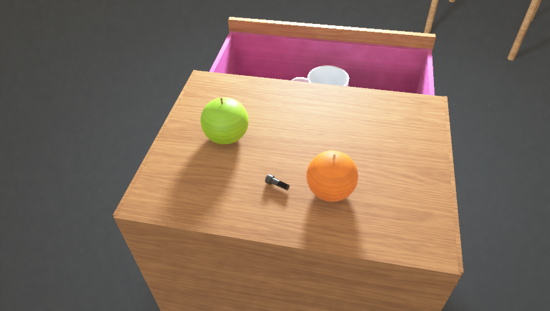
Question: Which is farther out, the bolt near (276, 182) or point (294, 48)?
Answer: point (294, 48)

Question: Point (32, 230) and point (247, 195): which one is nearer to the camera?
Answer: point (247, 195)

Question: In this picture, how far from the camera is point (242, 23) in cm?
Answer: 85.7 cm

Question: Tell me the distance from the camera to point (513, 304). (in cm)
Answer: 116.6 cm

Question: What's the distance from my viewpoint to point (196, 241) in cm?
Answer: 53.2 cm

Question: What depth does the camera see point (41, 230) at in cm?
Answer: 136.8 cm

